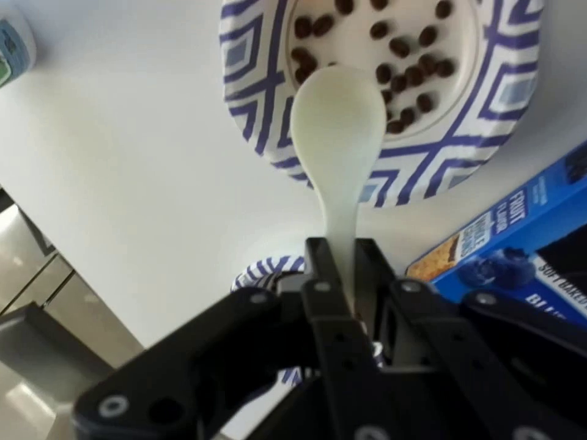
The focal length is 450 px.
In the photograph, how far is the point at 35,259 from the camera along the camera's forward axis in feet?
6.526

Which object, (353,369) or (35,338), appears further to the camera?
(35,338)

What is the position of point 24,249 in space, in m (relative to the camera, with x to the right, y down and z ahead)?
(-1.243, 0.134, 1.980)

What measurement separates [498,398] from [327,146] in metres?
0.116

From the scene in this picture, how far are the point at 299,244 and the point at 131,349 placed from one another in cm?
213.1

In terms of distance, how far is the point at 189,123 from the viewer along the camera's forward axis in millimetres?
308

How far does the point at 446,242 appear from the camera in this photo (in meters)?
0.280

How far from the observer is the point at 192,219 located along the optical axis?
0.363 meters

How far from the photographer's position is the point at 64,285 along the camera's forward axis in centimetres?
206.6

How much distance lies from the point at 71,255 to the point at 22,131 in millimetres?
145

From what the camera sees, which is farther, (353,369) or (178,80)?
(178,80)

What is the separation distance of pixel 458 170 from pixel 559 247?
59mm

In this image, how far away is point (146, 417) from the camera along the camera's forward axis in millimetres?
81

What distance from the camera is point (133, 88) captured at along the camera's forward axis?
0.308m

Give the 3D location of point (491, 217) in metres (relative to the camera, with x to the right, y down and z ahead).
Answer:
(0.107, -0.001, 0.253)

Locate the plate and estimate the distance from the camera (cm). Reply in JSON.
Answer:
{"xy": [512, 91], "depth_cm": 20.1}

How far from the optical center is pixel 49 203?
424 mm
